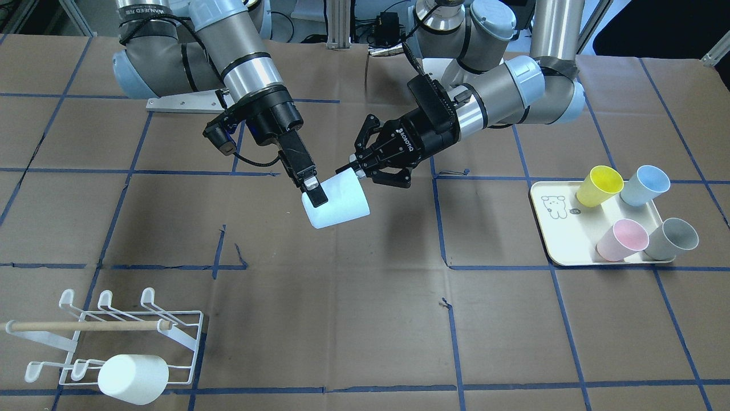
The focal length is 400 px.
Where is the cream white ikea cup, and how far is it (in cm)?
(136, 378), 58.9 cm
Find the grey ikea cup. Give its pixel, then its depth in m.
(674, 236), 0.880 m
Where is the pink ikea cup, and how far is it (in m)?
(626, 237), 0.877 m
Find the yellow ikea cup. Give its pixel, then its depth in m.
(601, 182), 0.944 m
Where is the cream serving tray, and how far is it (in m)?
(572, 230), 0.923 m
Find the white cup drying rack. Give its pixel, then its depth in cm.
(102, 332), 76.7 cm
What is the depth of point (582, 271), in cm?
87.3
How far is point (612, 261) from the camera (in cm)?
87.6
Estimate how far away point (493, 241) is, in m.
0.903
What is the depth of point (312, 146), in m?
1.004
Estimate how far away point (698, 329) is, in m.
0.826
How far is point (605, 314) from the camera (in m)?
0.832
